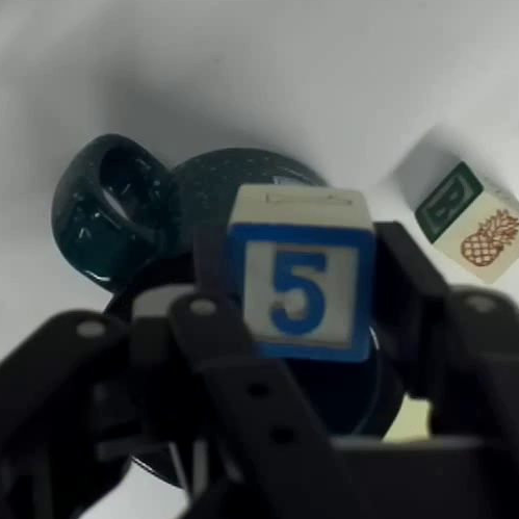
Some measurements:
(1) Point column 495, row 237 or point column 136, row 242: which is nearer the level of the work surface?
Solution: point column 495, row 237
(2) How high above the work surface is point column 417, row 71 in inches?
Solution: about 0.0 inches
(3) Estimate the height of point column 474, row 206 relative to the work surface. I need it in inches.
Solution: about 1.4 inches
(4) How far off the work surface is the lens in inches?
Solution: about 11.6 inches
